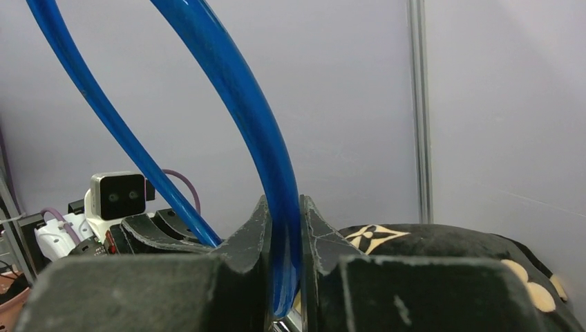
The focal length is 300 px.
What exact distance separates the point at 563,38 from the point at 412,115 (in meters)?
0.377

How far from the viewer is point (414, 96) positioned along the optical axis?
2.691 ft

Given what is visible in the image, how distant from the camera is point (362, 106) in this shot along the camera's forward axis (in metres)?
0.799

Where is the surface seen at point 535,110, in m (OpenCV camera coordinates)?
(0.449, -0.104, 0.545)

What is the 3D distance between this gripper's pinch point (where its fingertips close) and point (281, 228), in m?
0.051

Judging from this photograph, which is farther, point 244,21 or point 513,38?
point 244,21

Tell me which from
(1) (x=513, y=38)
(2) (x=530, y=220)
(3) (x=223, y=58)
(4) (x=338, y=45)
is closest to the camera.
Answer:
(3) (x=223, y=58)

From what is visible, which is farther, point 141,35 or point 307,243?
point 141,35

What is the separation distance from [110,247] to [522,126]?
702mm

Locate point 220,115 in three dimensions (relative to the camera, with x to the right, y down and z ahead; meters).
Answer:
(-0.172, -0.125, 0.718)

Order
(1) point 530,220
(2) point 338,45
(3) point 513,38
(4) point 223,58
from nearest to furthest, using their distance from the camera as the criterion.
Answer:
1. (4) point 223,58
2. (3) point 513,38
3. (1) point 530,220
4. (2) point 338,45

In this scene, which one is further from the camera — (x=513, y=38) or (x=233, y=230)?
(x=233, y=230)

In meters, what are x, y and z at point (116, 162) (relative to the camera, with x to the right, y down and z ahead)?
(-0.405, -0.011, 0.687)

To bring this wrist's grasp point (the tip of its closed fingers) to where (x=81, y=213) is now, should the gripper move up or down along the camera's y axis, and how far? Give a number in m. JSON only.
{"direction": "down", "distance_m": 0.052}

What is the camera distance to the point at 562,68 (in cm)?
48.9

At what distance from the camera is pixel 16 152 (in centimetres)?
63.7

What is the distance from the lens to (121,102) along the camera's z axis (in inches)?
26.08

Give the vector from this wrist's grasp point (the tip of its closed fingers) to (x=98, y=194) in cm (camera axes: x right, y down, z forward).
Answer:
(-16.9, 0.7, 11.2)

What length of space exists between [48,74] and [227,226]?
51.6 cm

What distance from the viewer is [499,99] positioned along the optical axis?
1.994 ft

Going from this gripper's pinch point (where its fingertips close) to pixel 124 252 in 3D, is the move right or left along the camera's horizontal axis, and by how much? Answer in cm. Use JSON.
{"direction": "left", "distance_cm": 13.2}

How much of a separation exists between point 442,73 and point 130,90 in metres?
0.740

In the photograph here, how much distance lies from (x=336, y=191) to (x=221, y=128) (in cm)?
35.3

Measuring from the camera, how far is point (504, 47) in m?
0.572

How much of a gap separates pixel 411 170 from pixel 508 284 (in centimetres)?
90.6

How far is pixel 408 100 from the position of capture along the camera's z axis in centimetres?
82.5

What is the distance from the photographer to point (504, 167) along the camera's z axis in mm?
633
